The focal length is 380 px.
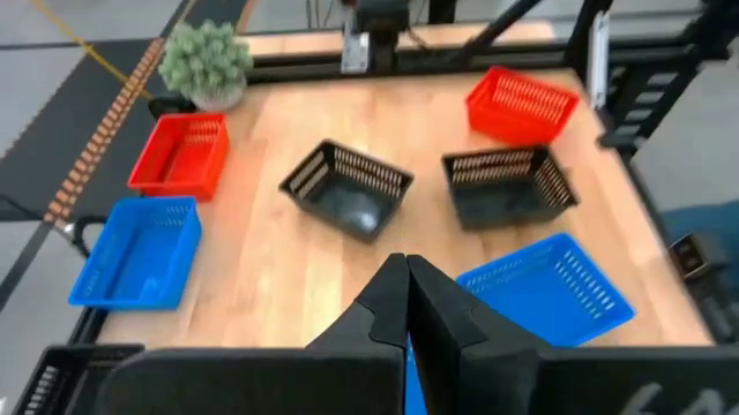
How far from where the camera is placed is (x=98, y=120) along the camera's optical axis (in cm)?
207.1

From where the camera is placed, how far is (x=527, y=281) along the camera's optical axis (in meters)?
0.463

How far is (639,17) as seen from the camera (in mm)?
2204

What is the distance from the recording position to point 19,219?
168.2 cm

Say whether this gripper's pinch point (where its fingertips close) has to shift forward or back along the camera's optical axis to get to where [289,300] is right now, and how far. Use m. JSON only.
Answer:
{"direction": "forward", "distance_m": 0.363}

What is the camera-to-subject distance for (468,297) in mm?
77

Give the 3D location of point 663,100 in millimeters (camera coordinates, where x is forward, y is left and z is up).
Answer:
(762, -599, 227)

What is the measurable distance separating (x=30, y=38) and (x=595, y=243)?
12.036 feet

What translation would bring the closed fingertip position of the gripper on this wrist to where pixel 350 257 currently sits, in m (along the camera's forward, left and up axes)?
(0.393, 0.040, -0.043)

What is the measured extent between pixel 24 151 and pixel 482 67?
7.846ft

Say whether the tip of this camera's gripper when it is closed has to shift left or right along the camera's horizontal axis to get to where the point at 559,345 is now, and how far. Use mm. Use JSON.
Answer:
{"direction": "right", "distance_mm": 199}

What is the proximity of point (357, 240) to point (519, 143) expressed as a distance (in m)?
0.305

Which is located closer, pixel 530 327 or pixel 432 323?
pixel 432 323

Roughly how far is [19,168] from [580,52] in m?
2.485

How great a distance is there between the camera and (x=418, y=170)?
58.7cm

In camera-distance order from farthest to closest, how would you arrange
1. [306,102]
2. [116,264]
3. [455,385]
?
[306,102] → [116,264] → [455,385]

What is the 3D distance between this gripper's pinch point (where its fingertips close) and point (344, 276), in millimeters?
386

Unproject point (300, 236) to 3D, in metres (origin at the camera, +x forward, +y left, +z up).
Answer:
(0.527, 0.101, -0.036)

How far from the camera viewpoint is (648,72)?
717 mm

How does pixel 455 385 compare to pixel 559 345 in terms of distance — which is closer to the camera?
pixel 455 385

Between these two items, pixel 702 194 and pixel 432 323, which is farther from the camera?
pixel 702 194

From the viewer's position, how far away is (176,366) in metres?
0.035

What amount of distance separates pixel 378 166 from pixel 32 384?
0.452 meters

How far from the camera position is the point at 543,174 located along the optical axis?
1.783 ft

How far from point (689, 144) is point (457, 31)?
1.655 m

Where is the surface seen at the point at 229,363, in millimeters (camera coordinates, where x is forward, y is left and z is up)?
(35, 13, -14)

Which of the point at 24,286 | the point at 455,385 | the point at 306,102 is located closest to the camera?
the point at 455,385
